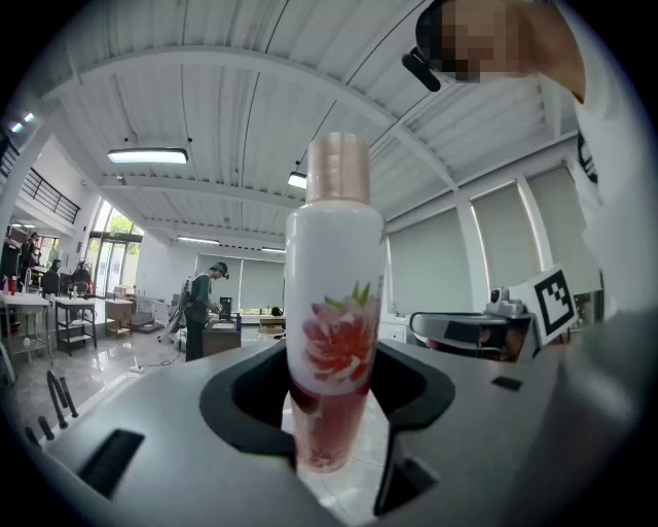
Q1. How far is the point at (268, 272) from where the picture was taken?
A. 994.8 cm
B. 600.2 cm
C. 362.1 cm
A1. B

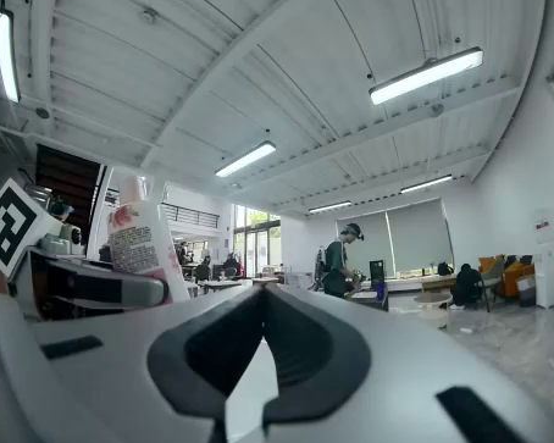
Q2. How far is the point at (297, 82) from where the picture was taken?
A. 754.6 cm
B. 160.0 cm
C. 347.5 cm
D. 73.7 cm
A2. B

